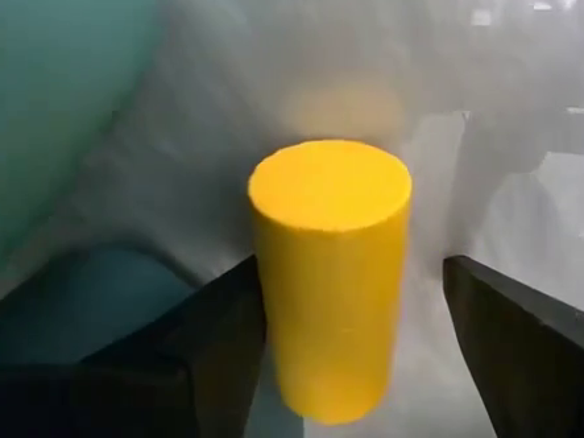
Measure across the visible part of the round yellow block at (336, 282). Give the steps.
Real span ≈ 2.7 cm
Opposite edges: (260, 275), (399, 288)
Span in pixels = sqrt((399 - 260)^2 + (288 - 275)^2) = 140 px
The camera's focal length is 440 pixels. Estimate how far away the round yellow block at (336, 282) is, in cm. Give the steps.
Distance = focal length * real span / span in pixels = 440 * 2.7 / 140 = 8.5 cm
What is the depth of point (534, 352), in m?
0.074
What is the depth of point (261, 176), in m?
0.081
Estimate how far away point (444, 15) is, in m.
0.079
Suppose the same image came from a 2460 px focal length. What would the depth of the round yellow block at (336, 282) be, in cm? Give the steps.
Distance = focal length * real span / span in pixels = 2460 * 2.7 / 140 = 47.4 cm
